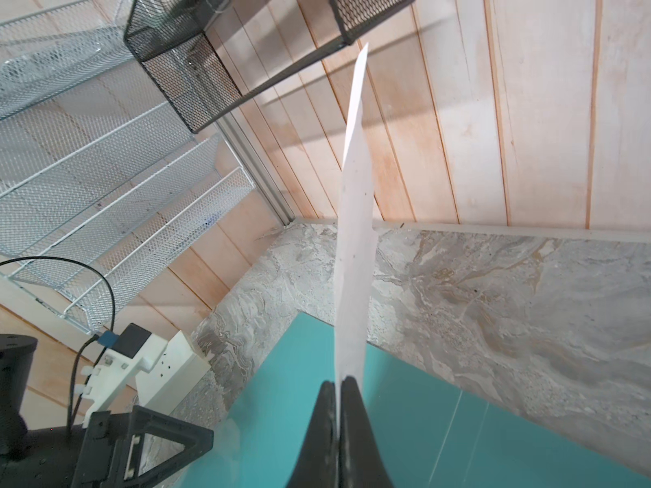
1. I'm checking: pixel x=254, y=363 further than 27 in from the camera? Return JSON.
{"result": false}
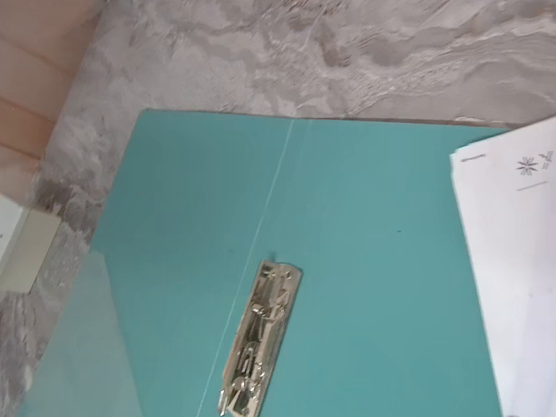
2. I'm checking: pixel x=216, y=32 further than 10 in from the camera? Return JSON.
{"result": true}
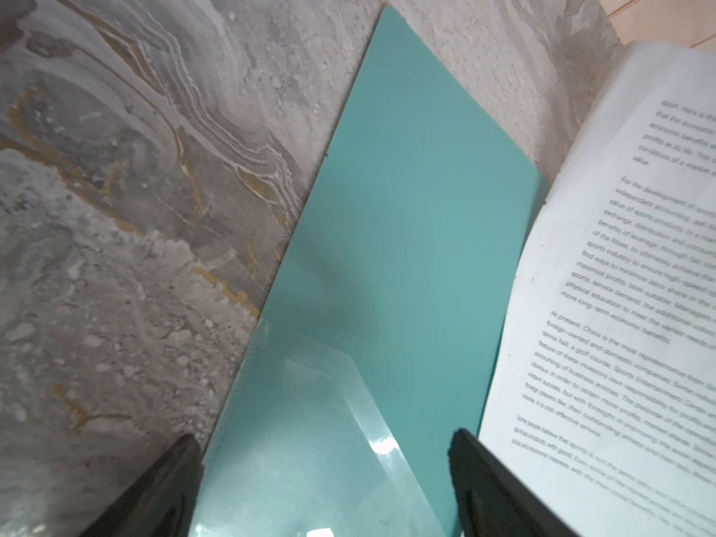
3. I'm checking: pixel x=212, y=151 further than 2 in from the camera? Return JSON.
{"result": true}
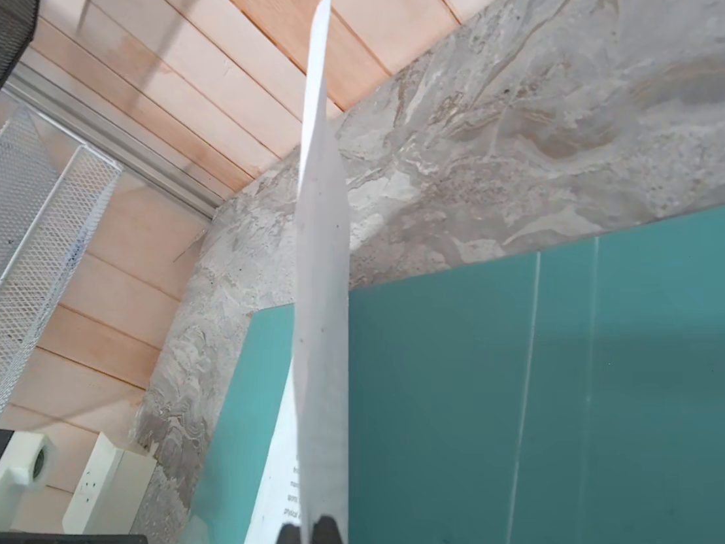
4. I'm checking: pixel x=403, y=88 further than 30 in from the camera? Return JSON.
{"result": false}
